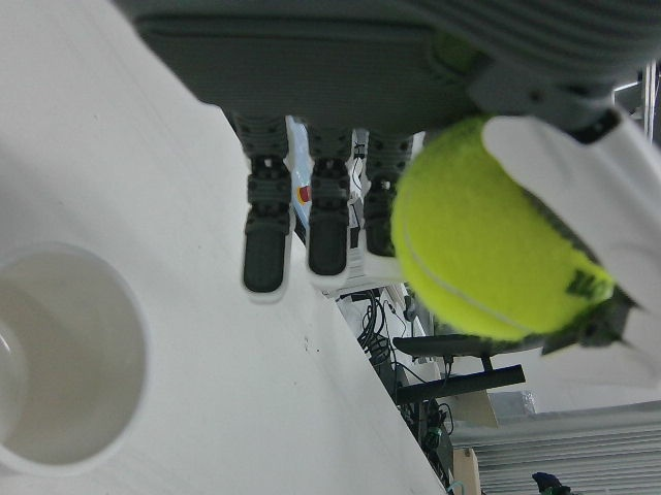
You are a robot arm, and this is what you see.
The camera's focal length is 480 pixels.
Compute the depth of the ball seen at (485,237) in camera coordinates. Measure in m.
~0.105 m
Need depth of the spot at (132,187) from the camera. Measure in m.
~0.398 m
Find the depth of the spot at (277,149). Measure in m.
~0.162 m
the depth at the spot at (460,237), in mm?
~111 mm
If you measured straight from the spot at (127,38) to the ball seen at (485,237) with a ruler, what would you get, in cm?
~43.6 cm
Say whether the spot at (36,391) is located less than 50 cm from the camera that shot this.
yes
